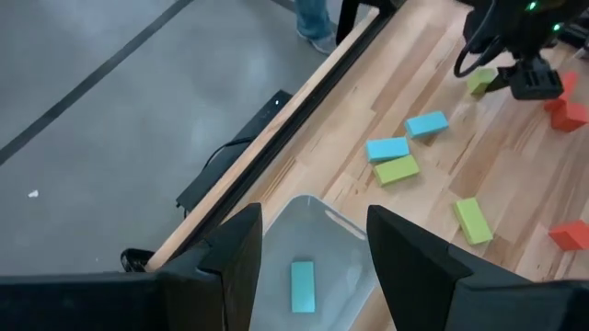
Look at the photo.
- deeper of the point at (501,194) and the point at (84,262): the point at (84,262)
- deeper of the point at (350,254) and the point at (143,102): the point at (143,102)
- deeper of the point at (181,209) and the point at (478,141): the point at (181,209)
